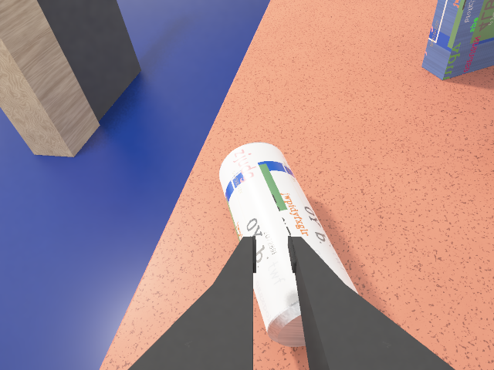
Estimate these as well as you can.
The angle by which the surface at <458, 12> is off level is 89 deg.
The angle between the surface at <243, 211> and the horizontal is 47 deg.
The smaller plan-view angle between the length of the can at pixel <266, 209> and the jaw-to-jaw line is 74 deg.
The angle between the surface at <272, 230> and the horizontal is 17 deg.
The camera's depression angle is 45 deg.
